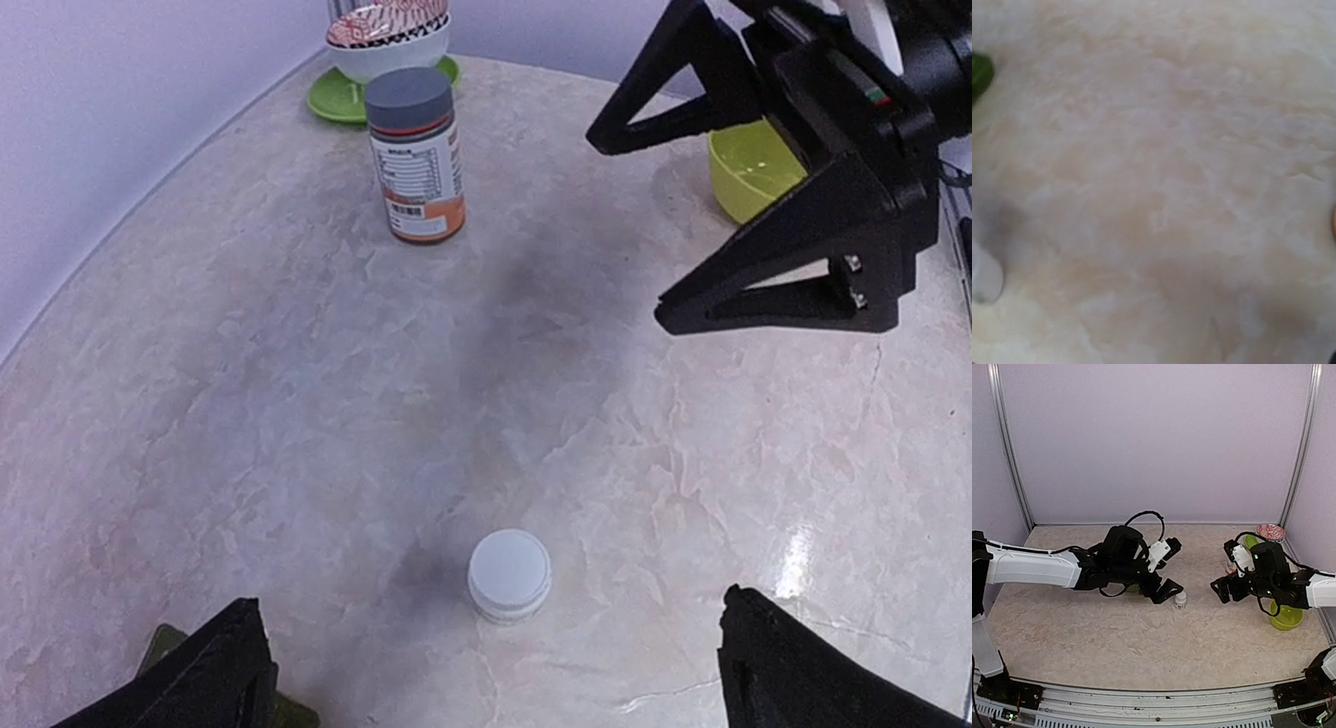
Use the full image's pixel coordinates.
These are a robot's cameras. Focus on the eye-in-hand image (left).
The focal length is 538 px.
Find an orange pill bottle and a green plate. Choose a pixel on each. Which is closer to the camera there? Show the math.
Orange pill bottle: pixel (415, 155), depth ≈ 28.9 cm
Green plate: pixel (337, 101), depth ≈ 45.4 cm
Comparison: 28.9 < 45.4
Closer: orange pill bottle
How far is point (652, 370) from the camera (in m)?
0.291
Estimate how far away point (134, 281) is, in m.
0.357
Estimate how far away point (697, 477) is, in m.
0.255
